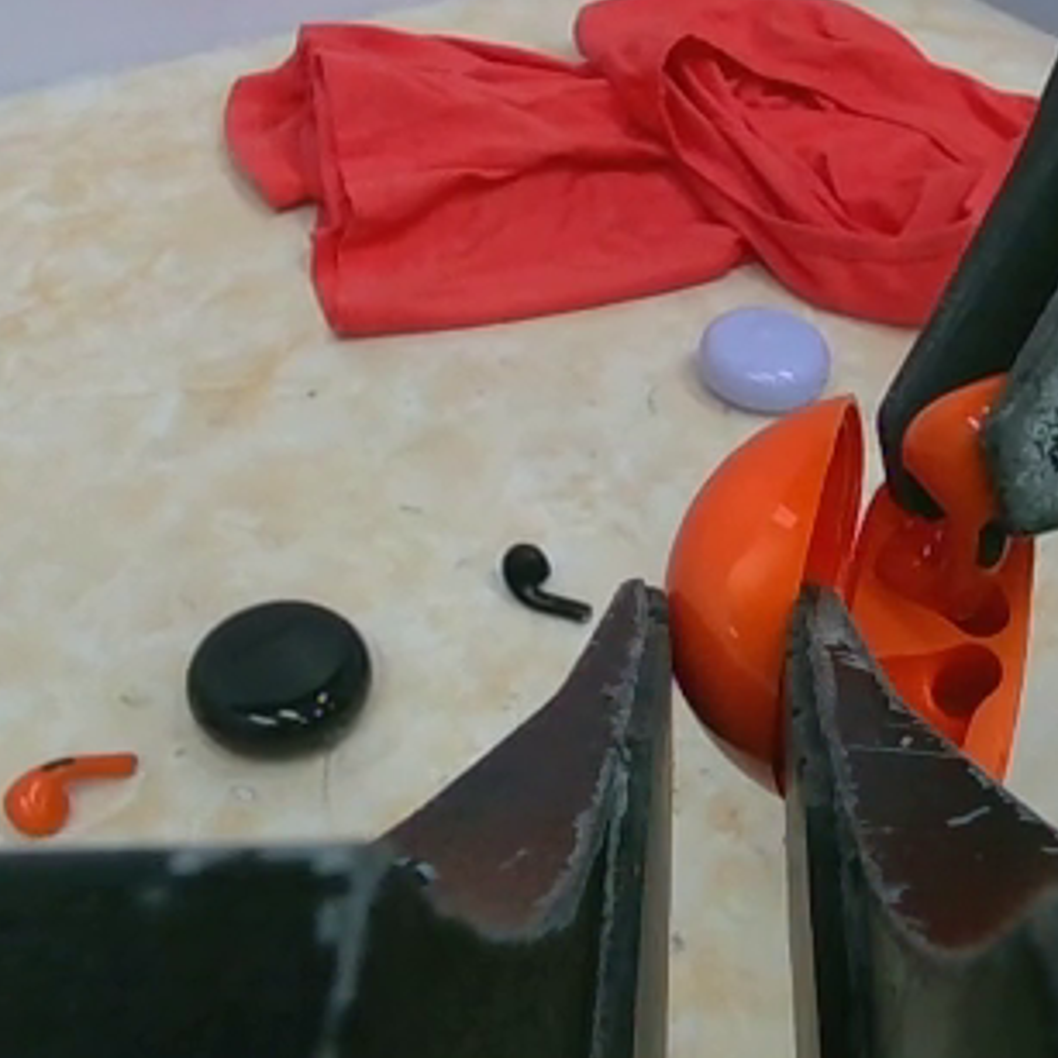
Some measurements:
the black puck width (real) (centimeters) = 4.8
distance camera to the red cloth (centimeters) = 58.7
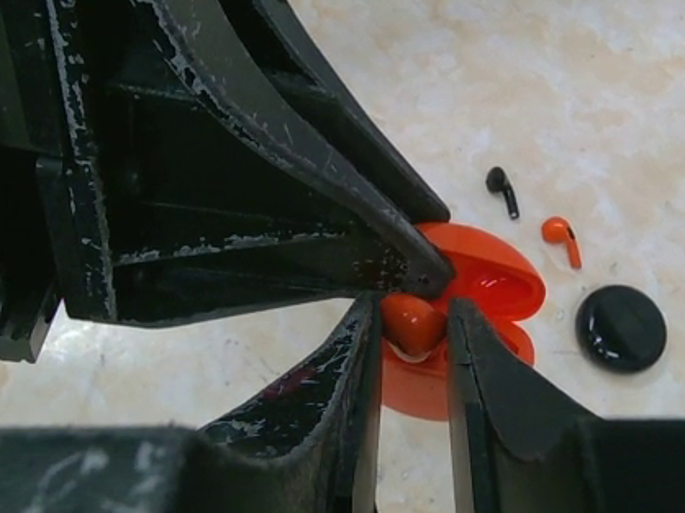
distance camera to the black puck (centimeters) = 33.6
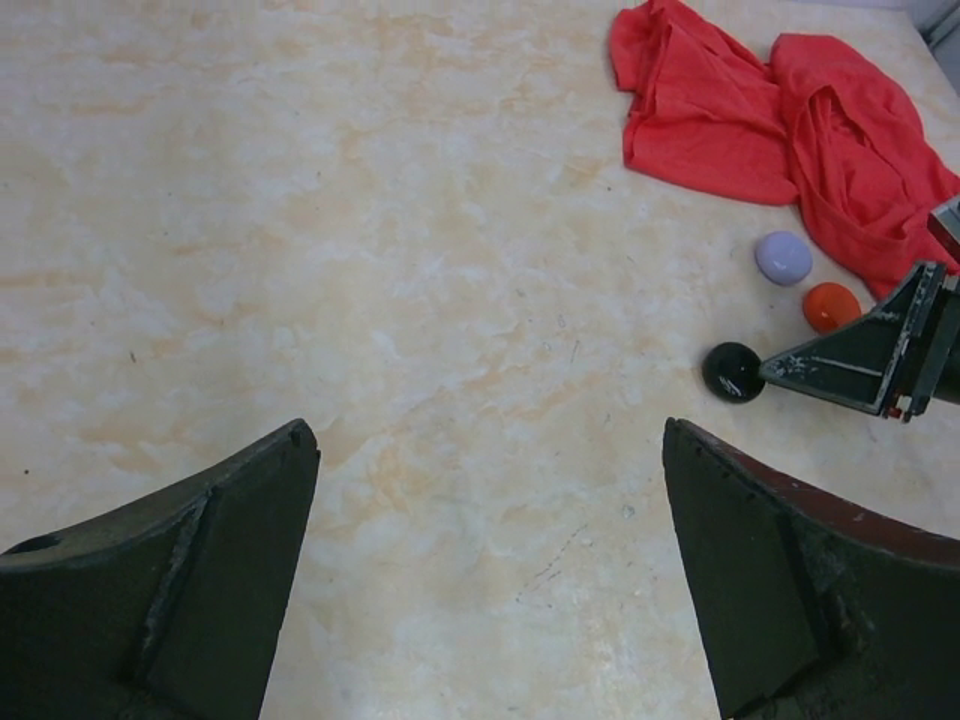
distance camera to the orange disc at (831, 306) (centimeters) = 49.2
